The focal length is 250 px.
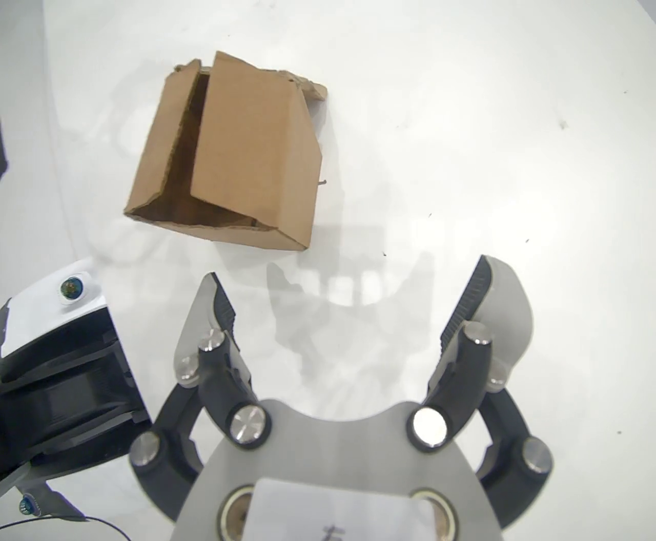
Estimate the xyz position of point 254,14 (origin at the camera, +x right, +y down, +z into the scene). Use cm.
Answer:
(-7.7, -22.6, 21.8)

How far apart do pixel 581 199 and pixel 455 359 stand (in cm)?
21.7

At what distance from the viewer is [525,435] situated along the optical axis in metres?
0.062

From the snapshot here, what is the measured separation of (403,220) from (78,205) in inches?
11.51

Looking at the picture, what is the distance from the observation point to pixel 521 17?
0.686ft

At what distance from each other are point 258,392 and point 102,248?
0.604 feet

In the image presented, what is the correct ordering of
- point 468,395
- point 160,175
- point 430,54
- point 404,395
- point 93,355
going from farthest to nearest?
point 93,355 > point 430,54 > point 404,395 > point 160,175 > point 468,395

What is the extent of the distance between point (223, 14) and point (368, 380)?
354 mm

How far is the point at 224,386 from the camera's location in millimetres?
65

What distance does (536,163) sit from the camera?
0.195 meters

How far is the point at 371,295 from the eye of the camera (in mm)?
190

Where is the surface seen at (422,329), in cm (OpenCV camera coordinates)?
(6.6, 5.6, 18.6)

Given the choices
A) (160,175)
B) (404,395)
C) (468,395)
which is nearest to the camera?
(468,395)

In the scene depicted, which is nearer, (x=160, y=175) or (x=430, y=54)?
(x=160, y=175)

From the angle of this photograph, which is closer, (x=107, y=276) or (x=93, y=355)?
(x=107, y=276)

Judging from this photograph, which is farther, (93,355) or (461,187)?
(93,355)

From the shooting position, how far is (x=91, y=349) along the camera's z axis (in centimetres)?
54.9

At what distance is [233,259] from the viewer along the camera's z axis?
19.7cm

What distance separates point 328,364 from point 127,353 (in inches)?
6.65

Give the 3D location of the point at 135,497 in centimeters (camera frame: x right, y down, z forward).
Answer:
(-46.2, 55.6, 48.2)

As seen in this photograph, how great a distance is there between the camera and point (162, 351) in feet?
0.627

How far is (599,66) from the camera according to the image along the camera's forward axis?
0.202 metres

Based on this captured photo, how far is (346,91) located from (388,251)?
0.459 feet
